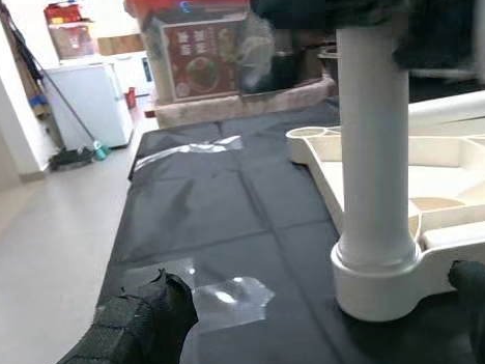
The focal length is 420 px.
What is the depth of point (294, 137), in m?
0.509
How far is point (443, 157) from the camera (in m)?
0.454
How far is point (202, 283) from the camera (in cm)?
32.2
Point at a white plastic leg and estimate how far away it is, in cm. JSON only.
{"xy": [376, 250], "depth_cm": 23.8}
